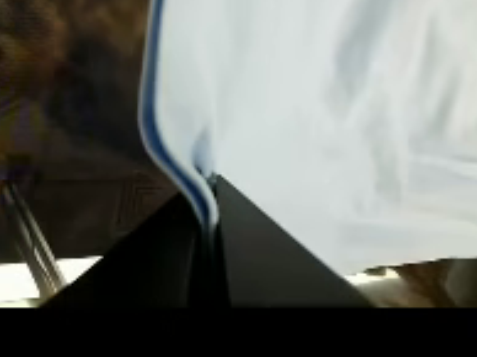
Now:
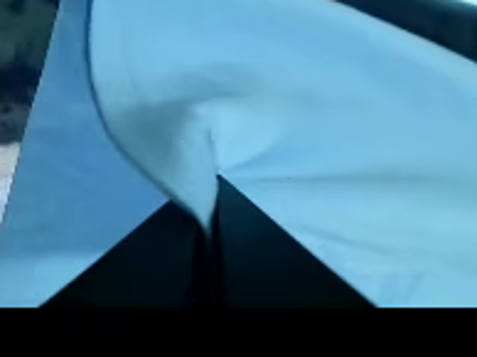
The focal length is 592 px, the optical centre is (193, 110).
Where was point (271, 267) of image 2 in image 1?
on the gripper
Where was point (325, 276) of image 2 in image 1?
on the gripper
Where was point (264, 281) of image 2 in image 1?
on the gripper
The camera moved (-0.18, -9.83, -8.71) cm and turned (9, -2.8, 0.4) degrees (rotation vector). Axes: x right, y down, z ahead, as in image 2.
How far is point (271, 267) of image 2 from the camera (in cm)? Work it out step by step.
Same point in image 1: it moves with the camera, so can't triangulate
Estimated depth ≈ 11.2 cm
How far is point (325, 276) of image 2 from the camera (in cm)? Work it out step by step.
Same point in image 1: it moves with the camera, so can't triangulate
Estimated depth ≈ 10.8 cm
